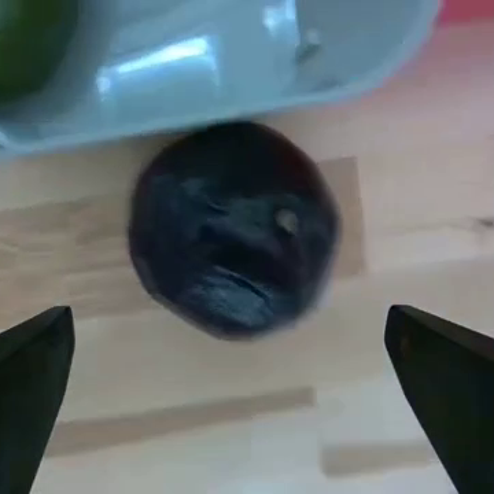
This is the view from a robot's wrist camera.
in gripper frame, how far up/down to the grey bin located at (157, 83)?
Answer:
5.8 cm up
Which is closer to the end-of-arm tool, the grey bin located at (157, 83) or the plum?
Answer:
plum
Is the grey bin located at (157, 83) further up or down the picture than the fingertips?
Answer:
up
